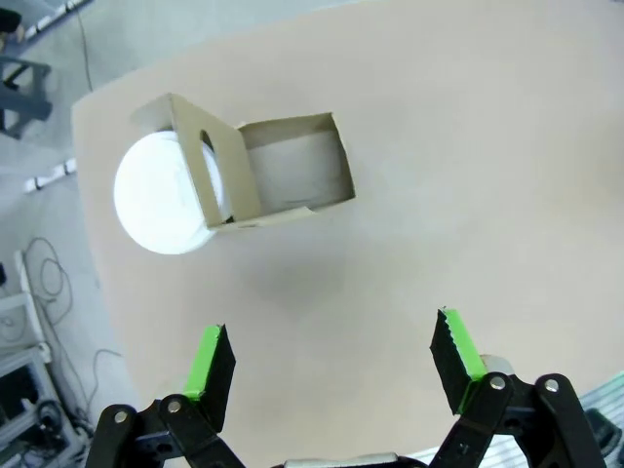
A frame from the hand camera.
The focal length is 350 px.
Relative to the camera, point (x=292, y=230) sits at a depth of 40.4 cm.
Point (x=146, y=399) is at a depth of 44.1 cm.
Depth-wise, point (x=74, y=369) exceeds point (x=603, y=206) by 113.1 cm.
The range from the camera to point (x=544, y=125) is 36.5 cm.
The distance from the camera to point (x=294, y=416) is 42.5 cm.
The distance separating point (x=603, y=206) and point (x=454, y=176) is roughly 23.5 cm.
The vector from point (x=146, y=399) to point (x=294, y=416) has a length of 21.9 cm.
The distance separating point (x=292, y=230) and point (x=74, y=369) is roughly 179.5 cm.
